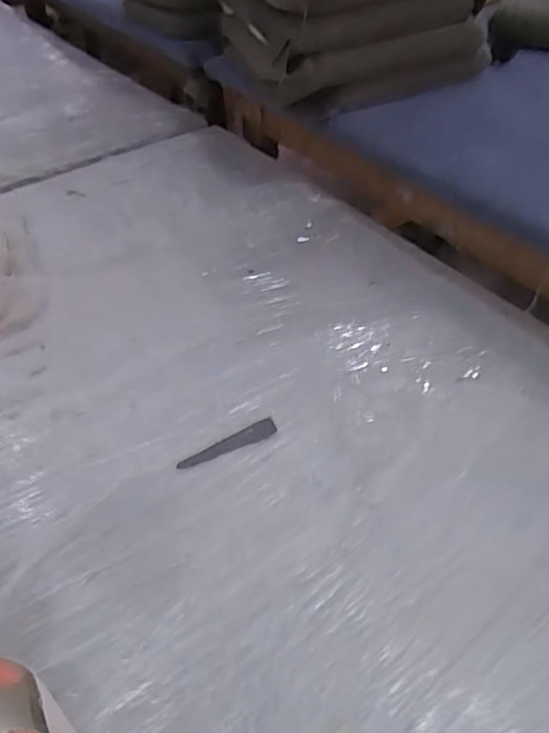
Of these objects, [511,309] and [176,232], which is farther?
[176,232]

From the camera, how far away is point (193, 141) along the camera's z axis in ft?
4.796

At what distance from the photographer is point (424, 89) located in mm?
1293

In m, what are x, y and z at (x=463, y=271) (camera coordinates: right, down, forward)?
(0.343, -0.166, 1.122)

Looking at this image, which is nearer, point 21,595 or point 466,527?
point 21,595

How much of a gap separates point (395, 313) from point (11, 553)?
715 mm

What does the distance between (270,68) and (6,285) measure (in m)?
0.696

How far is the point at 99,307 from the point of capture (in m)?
0.995

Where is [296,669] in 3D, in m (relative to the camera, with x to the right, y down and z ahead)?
(0.022, 0.323, 0.566)

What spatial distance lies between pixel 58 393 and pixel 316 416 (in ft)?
1.323

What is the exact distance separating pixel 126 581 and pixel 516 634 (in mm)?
433

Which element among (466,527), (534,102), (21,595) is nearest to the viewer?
(21,595)

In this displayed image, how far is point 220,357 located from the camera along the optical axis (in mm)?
918

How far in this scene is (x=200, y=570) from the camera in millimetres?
644

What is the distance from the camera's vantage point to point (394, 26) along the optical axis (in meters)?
1.179

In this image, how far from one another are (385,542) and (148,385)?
0.427 m

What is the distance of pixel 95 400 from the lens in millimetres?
848

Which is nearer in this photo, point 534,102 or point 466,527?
point 466,527

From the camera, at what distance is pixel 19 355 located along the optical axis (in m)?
0.909

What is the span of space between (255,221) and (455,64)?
50.5cm

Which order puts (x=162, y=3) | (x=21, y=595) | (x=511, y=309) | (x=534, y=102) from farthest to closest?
(x=162, y=3) → (x=534, y=102) → (x=511, y=309) → (x=21, y=595)

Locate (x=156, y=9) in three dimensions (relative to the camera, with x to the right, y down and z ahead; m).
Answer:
(-0.330, -0.949, 1.613)

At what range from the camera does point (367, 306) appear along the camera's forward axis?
3.357 feet
